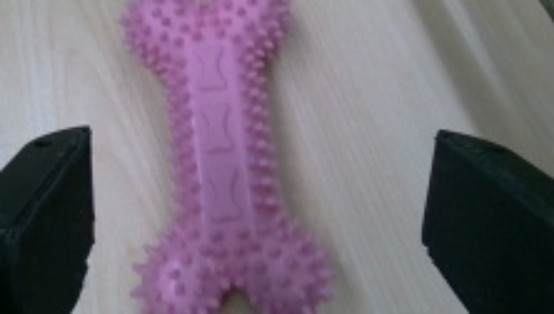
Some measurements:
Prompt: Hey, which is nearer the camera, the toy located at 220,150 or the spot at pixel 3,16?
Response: The toy located at 220,150

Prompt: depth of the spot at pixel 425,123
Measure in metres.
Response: 0.197 metres

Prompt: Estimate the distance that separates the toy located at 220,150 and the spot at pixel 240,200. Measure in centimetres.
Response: 1.6 centimetres

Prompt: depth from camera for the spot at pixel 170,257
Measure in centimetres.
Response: 15.5 centimetres

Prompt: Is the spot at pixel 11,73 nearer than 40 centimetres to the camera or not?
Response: Yep

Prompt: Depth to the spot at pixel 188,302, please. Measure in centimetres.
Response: 15.2 centimetres

